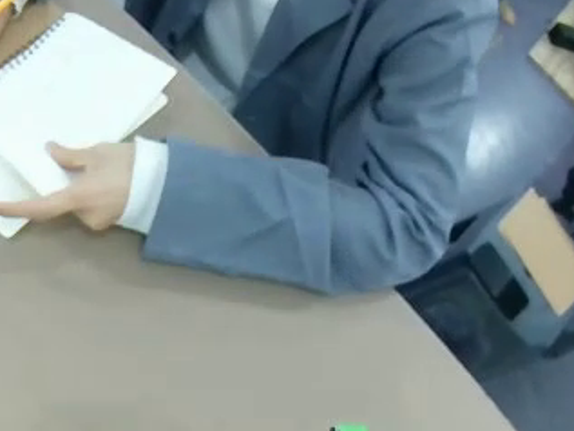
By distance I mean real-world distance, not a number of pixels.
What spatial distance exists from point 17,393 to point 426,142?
408 mm

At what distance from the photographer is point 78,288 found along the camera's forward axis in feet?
1.77

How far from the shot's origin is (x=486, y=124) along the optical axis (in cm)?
195.3

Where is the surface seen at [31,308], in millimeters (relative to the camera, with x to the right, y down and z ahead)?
(-215, 77, 522)

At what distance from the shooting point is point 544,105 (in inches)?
81.10

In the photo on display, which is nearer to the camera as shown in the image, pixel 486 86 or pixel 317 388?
pixel 317 388

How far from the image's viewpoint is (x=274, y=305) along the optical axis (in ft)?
1.92

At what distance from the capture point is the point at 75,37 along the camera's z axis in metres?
0.63

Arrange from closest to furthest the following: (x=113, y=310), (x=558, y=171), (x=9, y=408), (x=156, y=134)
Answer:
(x=9, y=408) → (x=113, y=310) → (x=156, y=134) → (x=558, y=171)

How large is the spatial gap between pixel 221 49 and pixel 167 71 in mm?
117

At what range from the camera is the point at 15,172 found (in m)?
0.56

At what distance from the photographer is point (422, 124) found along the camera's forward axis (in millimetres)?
567

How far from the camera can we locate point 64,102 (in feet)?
1.97

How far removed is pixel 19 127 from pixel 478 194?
149.4 cm

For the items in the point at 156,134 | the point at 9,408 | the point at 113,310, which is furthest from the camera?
the point at 156,134

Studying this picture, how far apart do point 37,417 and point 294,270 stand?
24.8 centimetres

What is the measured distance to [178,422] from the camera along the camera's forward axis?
522 millimetres

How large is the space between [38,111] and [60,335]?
21.8cm

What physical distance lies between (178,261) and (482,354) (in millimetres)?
984

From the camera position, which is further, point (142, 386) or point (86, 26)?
point (86, 26)

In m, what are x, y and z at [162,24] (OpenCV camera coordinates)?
(-0.143, -0.230, 0.757)

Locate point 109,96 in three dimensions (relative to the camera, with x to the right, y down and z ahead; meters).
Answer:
(-0.168, -0.117, 0.615)

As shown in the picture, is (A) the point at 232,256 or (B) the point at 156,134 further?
(B) the point at 156,134
